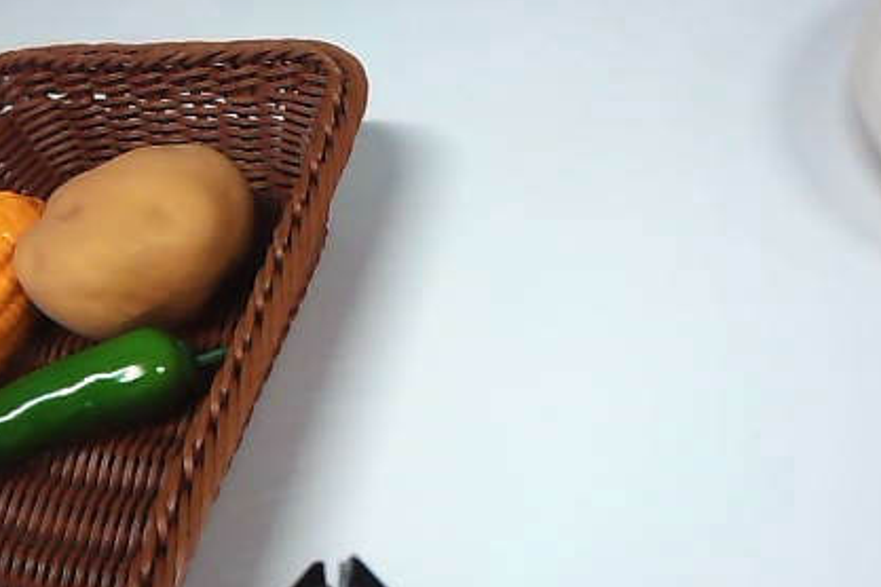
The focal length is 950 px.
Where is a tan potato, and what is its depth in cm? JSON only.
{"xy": [136, 241], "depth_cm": 32.9}
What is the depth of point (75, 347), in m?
0.38
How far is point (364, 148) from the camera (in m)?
0.43
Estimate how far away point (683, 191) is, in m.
0.38
